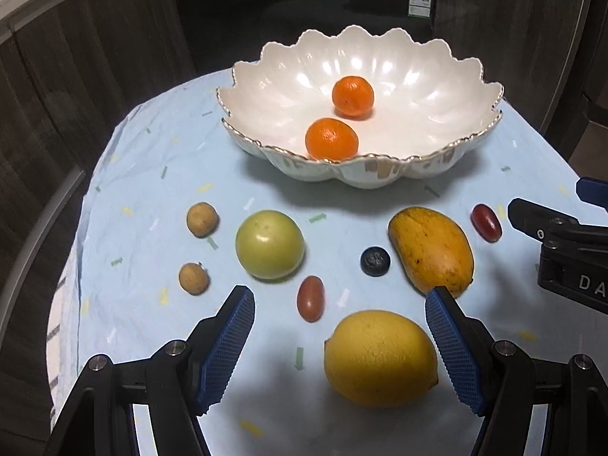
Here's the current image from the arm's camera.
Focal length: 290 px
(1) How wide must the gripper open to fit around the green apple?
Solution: 46 millimeters
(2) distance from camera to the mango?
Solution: 174 millimeters
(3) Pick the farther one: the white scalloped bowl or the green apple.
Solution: The white scalloped bowl
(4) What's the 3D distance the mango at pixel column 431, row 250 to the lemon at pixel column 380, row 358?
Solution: 79 millimeters
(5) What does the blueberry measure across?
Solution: 22 millimeters
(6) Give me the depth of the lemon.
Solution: 121 millimeters
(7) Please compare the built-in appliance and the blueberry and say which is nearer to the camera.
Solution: The blueberry
